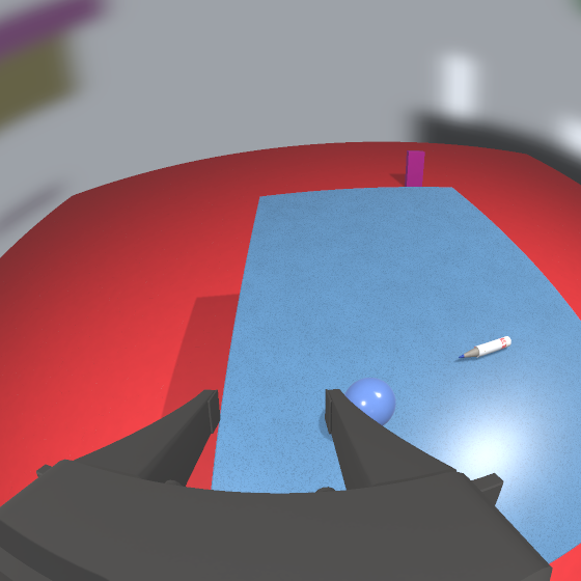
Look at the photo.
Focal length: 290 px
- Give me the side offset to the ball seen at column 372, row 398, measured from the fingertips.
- 103 millimetres to the right, more or less.
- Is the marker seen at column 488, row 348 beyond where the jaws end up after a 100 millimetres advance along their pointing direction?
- Yes.
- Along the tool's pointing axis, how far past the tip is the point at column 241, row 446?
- Around 196 millimetres forward.
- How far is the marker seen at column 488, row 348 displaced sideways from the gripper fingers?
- Probably 323 millimetres to the right.
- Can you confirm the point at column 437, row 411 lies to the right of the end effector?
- Yes.
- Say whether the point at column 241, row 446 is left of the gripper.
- Yes.
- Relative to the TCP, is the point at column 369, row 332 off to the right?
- Yes.
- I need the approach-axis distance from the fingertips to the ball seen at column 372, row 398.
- Looks like 164 millimetres.
